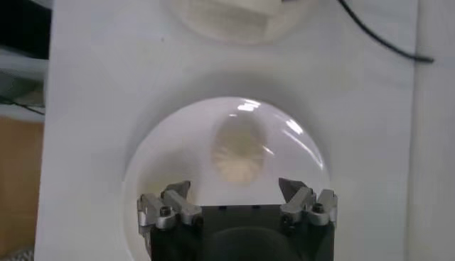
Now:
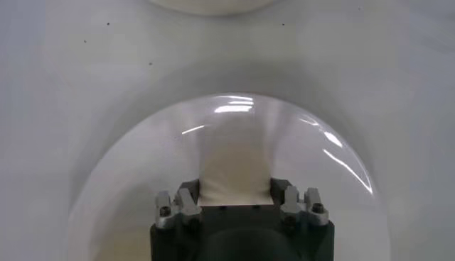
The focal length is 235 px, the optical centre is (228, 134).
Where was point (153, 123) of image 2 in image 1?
[185, 112]
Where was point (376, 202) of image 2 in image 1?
[328, 177]
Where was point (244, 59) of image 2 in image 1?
[247, 73]
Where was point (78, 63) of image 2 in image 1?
[135, 66]
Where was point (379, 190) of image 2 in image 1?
[333, 171]
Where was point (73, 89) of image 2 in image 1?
[130, 84]
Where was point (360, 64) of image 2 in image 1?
[328, 83]
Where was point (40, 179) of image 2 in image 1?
[105, 143]
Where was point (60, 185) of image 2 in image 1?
[118, 148]
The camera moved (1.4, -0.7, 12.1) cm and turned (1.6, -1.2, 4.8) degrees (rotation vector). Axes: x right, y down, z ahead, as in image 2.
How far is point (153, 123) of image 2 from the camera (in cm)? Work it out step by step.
In image 1: (185, 112)
Lens distortion: small
Corrected for the turn = (185, 112) rotated by (-1.6, 1.2, -4.8) degrees = (189, 122)
Shift in x = 189 − 153 = 36 px
Pixels from centre = 189 − 228 = -39 px
Depth = (focal length × move right − pixels from centre × move ahead) ÷ shift = (235 × 1.4 − (-39) × 12.1) ÷ 36 = (329 − (-471.9)) ÷ 36 = 800.9 ÷ 36 = 22.2 cm
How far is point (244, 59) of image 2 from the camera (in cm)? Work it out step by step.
In image 1: (247, 73)
Lens distortion: small
Corrected for the turn = (247, 73) rotated by (-1.6, 1.2, -4.8) degrees = (247, 78)
Shift in y = 78 − 59 = 19 px
Pixels from centre = 78 − 134 = -56 px
Depth = (focal length × move down − pixels from centre × move ahead) ÷ shift = (235 × (-0.7) − (-56) × 12.1) ÷ 19 = (-164.5 − (-677.6)) ÷ 19 = 513.1 ÷ 19 = 27.0 cm
